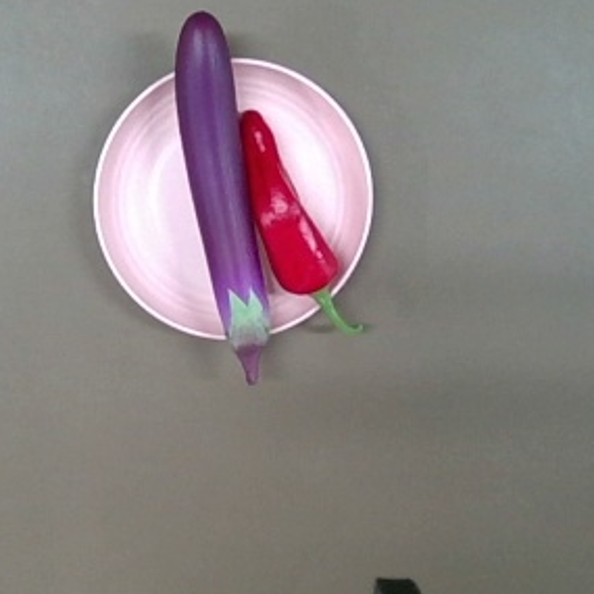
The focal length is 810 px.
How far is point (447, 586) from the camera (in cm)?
65.4
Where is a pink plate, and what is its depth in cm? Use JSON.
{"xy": [144, 205], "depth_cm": 58.7}
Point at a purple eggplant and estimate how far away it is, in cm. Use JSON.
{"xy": [205, 76], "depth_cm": 52.1}
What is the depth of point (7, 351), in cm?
61.9
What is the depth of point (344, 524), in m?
0.644
